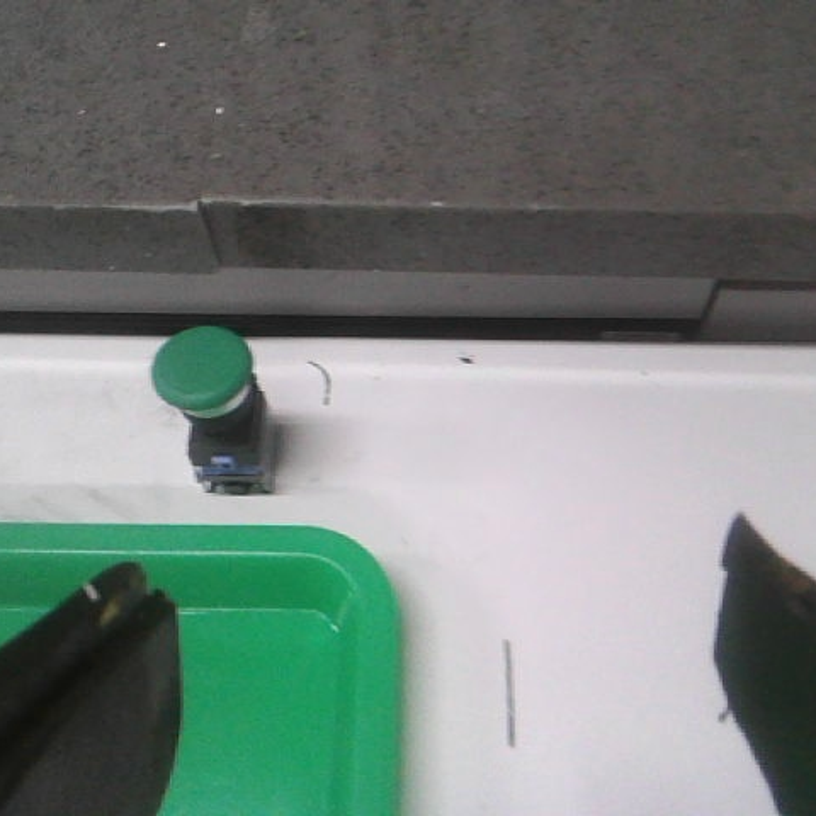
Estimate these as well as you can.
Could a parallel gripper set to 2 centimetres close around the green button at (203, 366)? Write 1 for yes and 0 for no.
0

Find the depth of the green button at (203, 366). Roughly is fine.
12 inches

